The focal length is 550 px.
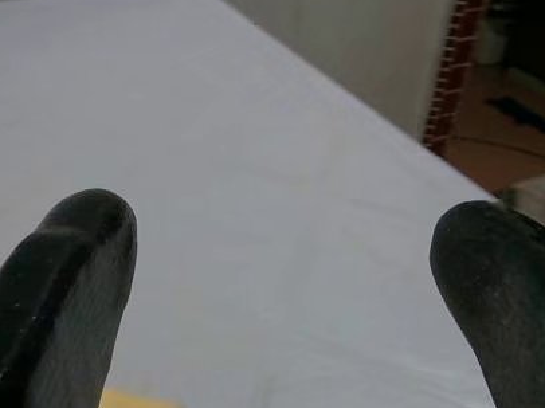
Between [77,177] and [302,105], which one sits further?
[302,105]

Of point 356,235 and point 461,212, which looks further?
point 356,235

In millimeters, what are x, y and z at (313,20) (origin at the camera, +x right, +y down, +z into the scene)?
(66, -298, 862)

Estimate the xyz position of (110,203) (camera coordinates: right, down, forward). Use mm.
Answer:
(-29, 0, 96)

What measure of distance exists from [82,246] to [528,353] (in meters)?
0.06

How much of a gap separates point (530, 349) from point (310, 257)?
8.46 inches

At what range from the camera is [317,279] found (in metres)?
0.28

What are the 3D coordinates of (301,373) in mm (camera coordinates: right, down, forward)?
(12, 70, 229)

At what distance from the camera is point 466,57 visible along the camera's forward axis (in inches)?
39.77

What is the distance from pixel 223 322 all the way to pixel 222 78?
29.0 centimetres

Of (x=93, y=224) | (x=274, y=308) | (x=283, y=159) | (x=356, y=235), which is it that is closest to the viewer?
(x=93, y=224)

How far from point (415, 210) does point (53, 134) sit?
257 mm

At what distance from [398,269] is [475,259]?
20.0cm

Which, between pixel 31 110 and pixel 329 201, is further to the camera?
pixel 31 110

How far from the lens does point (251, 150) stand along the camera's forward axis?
1.250ft

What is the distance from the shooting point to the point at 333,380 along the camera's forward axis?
227mm

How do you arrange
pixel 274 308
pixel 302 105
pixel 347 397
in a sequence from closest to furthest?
pixel 347 397 < pixel 274 308 < pixel 302 105

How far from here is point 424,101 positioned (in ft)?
3.48

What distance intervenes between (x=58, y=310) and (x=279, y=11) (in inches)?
32.81

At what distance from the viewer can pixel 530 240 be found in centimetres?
8.3

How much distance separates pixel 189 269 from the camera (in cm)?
27.6

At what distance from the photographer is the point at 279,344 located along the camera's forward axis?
0.24 metres

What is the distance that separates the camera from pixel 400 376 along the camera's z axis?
0.23 m
